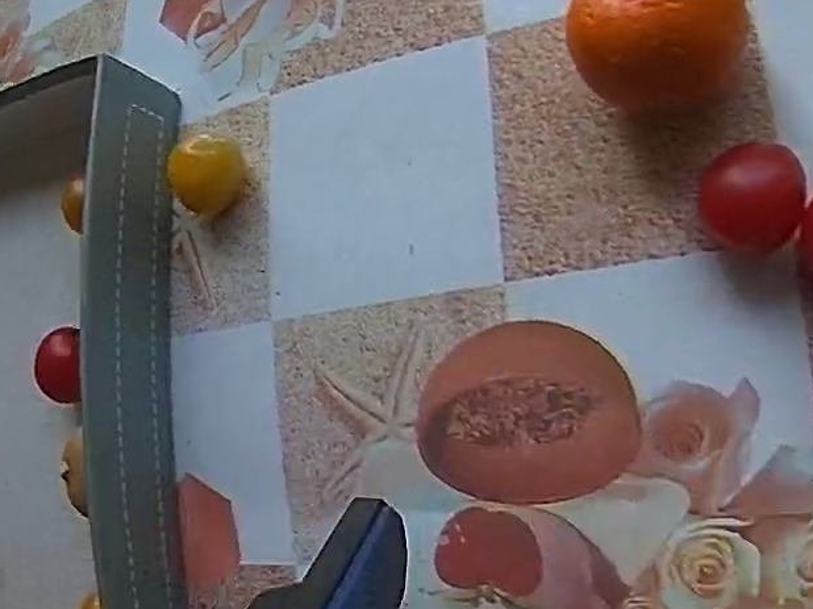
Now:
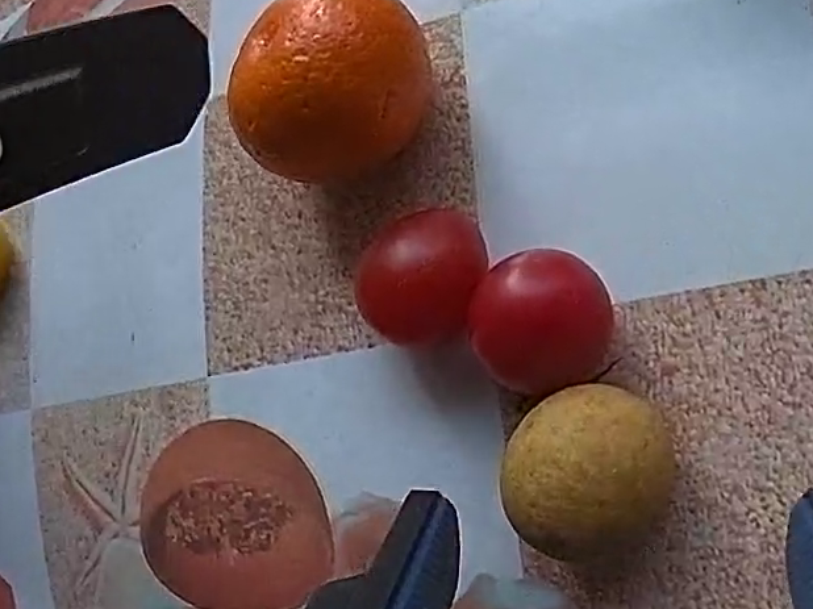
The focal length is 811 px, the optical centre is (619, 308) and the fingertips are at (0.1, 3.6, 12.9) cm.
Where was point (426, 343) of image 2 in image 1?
[756, 250]
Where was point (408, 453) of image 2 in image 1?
[715, 346]
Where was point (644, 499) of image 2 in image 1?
out of view
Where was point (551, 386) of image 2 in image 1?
out of view
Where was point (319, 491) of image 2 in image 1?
[628, 381]
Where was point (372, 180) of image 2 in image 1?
[677, 115]
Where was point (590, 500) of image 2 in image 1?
out of view
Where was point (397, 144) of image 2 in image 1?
[718, 85]
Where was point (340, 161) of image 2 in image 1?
[675, 95]
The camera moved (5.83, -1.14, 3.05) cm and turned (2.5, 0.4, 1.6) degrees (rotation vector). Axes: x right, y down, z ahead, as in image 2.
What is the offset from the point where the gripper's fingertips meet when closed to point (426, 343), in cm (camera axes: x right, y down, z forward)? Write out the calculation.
In image 1: (756, 250)
Lens distortion: small
Corrected for the turn = (756, 250) rotated by (-2.5, -0.4, -1.6) degrees = (749, 282)
Disparity in x = 749 − 426 = 323 px
Pixels from centre = 749 − 619 = 130 px
Depth = (focal length × move right − pixels from centre × move ahead) / disparity = (811 × 5.83 − 130 × 3.05) / 323 = (4728.13 − 396.5) / 323 = 4331.63 / 323 = 13.4 cm
Right of the camera = (x − centre x) × depth / focal length = (426 − 619) × 13.4 / 811 = -3.2 cm
Down from the camera = (y − centre y) × depth / focal length = (343 − 308) × 13.4 / 811 = 0.6 cm
From the fingertips = (right, down, depth) − fingertips = (-3.2, 0.6, 13.4) − (0.1, 3.6, 12.9) = (-3.3, -3.0, 0.5) cm
Is that point where the fingertips would close? no
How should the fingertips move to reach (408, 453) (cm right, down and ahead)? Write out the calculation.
In image 1: (715, 346)
Lens distortion: small
Corrected for the turn = (715, 346) rotated by (-2.5, -0.4, -1.6) degrees = (711, 379)
Disparity in x = 711 − 408 = 303 px
Pixels from centre = 711 − 619 = 92 px
Depth = (focal length × move right − pixels from centre × move ahead) / disparity = (811 × 5.83 − 92 × 3.05) / 303 = (4728.13 − 280.6) / 303 = 4447.53 / 303 = 14.7 cm
Right of the camera ≈ -4.0 cm
Down from the camera ≈ 2.7 cm
From the fingertips = (right, down, depth) − fingertips = (-4.0, 2.7, 14.7) − (0.1, 3.6, 12.9) = (-4.1, -0.9, 1.8) cm
Is that point where the fingertips would close? no
